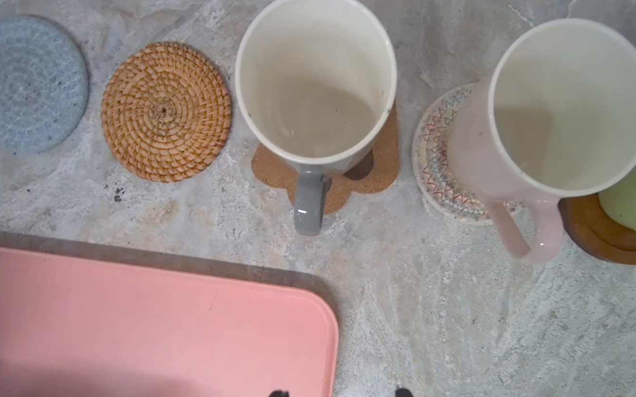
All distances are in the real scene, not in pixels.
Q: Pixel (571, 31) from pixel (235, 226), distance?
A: 24.8 cm
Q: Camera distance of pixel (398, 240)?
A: 26.5 cm
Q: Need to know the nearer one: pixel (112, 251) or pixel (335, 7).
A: pixel (335, 7)
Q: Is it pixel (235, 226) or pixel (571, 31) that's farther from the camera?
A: pixel (235, 226)
